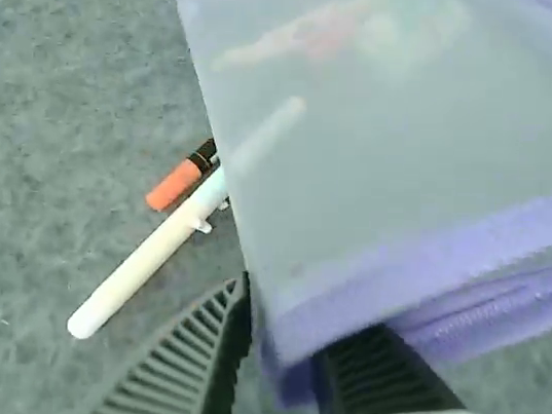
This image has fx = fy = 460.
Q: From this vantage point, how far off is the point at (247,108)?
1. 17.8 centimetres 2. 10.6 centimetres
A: 1. 17.8 centimetres
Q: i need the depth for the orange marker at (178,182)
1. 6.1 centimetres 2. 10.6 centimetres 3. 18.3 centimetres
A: 3. 18.3 centimetres
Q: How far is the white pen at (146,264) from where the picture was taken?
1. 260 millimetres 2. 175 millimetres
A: 2. 175 millimetres
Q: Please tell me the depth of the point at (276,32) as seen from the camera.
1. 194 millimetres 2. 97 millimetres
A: 1. 194 millimetres
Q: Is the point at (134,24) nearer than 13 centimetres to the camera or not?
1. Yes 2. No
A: 2. No
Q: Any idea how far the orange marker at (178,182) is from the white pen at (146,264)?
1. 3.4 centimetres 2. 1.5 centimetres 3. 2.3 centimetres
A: 1. 3.4 centimetres
